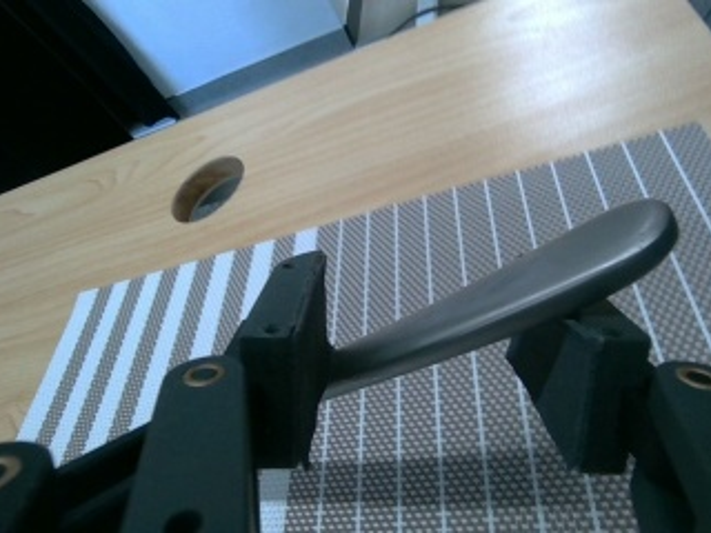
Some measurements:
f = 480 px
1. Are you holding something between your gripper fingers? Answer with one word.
Yes
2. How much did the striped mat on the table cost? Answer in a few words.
Can't tell from the photo.
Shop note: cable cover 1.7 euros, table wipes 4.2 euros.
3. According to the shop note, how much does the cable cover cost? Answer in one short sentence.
The cable cover costs 1.7 euros.
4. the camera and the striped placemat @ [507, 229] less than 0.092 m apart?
No
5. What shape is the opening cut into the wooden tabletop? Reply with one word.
Round
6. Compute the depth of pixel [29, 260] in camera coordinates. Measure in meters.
0.32 m
